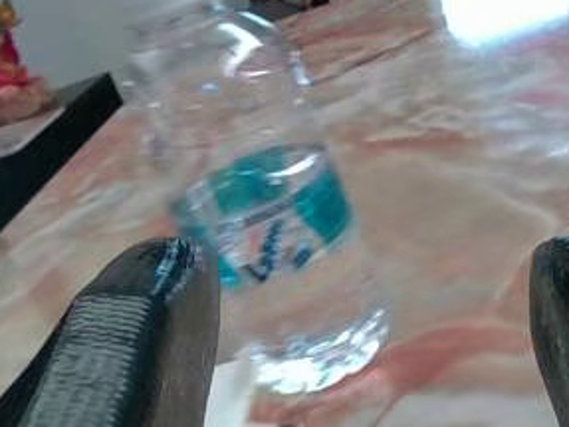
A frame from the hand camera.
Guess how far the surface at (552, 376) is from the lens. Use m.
That's 0.098 meters.
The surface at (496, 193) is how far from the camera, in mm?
About 330 millimeters from the camera.
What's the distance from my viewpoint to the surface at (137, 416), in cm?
Roughly 6.3 centimeters from the viewpoint.
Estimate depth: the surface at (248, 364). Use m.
That's 0.220 meters.
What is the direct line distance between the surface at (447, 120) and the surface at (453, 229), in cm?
Looks like 12.7 centimeters.
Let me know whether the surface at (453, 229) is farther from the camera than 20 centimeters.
yes
